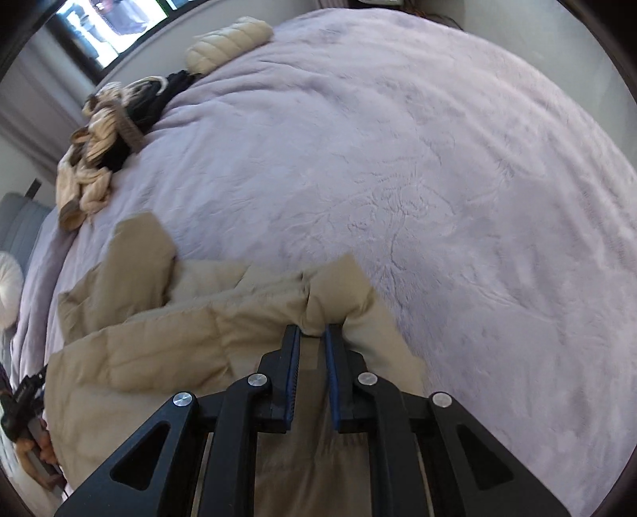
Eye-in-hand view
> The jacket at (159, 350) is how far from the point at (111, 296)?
0.074 meters.
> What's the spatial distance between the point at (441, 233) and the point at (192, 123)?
0.430 meters.
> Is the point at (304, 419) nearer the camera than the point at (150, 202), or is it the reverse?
The point at (304, 419).
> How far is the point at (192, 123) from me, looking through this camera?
0.340 meters.
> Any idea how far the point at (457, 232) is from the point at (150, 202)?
0.364 meters.
